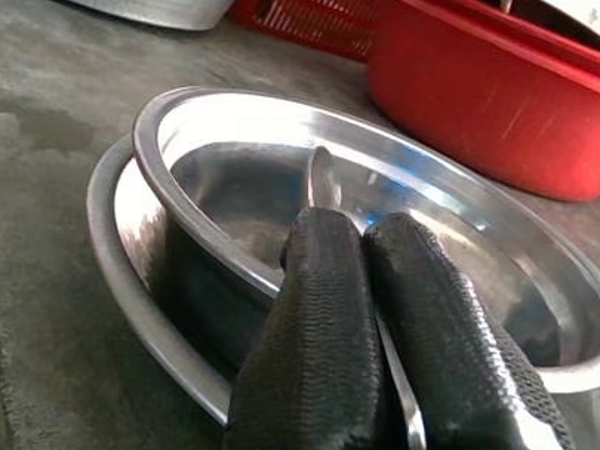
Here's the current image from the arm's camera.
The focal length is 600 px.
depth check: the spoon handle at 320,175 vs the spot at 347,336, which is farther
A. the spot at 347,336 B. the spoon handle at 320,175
B
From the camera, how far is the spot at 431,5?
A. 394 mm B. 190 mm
A
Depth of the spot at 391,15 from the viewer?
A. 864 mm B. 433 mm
B
